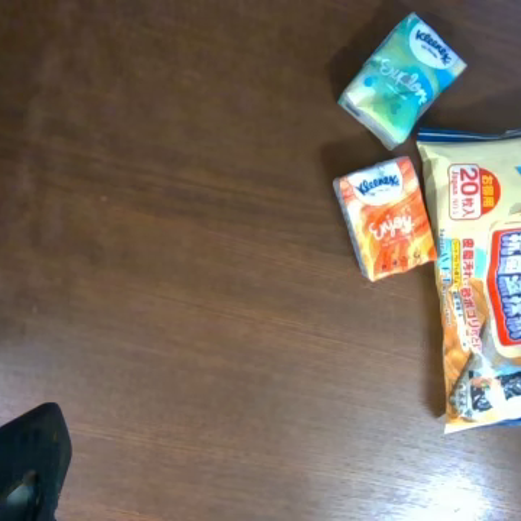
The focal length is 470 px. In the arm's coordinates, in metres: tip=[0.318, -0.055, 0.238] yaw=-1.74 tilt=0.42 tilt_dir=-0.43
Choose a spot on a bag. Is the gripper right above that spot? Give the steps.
Bag: pixel (514, 183)
Going straight down, the gripper lands at: (263, 288)
Offset right in the picture ≈ 0.169 m
Offset up in the picture ≈ 0.075 m
Picture right, in the arm's axes = (cos(yaw), sin(yaw)) = (cos(-1.74), sin(-1.74)) = (-0.168, -0.986)
Picture up, in the arm's axes = (-sin(yaw), cos(yaw)) = (0.986, -0.168)
Move = offset right × picture right + offset up × picture up = 0.169 × (-0.168, -0.986) + 0.075 × (0.986, -0.168) = (0.046, -0.179) m
New position = tip + move = (0.318, -0.055) + (0.046, -0.179) = (0.364, -0.234) m
Length of the move = √(0.046² + (-0.179)²) = 0.185 m
Lined up (within 0.02 m)? 0.185 ≥ 0.02, so no
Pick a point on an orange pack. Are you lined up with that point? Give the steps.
Orange pack: pixel (379, 196)
Going straight down, the gripper lands at: (263, 288)
Offset right in the picture ≈ 0.075 m
Offset up in the picture ≈ 0.065 m
Picture right, in the arm's axes = (cos(yaw), sin(yaw)) = (cos(-1.74), sin(-1.74)) = (-0.168, -0.986)
Picture up, in the arm's axes = (-sin(yaw), cos(yaw)) = (0.986, -0.168)
Move = offset right × picture right + offset up × picture up = 0.075 × (-0.168, -0.986) + 0.065 × (0.986, -0.168) = (0.051, -0.085) m
New position = tip + move = (0.318, -0.055) + (0.051, -0.085) = (0.369, -0.140) m
Length of the move = √(0.051² + (-0.085)²) = 0.099 m
Lined up (within 0.02 m)? 0.099 ≥ 0.02, so no
